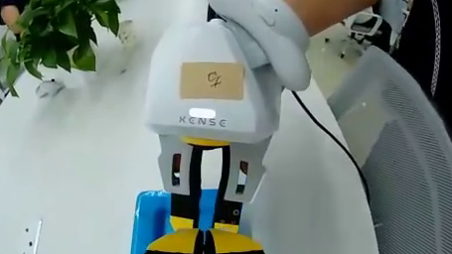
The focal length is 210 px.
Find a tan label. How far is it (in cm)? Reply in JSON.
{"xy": [204, 79], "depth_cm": 8.2}
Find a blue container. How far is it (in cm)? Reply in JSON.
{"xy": [151, 225], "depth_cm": 26.6}
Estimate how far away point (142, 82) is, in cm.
49.0
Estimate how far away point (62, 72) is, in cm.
49.4
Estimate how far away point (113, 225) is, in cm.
28.1
